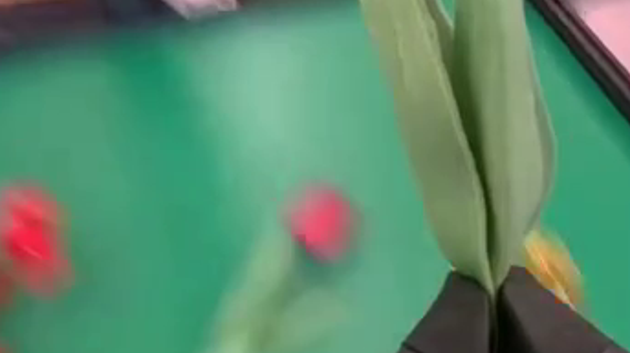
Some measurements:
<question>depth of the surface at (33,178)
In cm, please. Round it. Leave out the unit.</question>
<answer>45</answer>
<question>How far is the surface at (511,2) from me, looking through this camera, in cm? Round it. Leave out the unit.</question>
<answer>10</answer>
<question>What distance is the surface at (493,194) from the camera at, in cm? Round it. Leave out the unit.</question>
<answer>10</answer>
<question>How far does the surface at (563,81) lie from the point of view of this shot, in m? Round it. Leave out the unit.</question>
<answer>0.48</answer>
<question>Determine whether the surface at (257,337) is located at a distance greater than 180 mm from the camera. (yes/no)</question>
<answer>yes</answer>
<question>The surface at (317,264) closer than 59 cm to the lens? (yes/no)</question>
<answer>yes</answer>
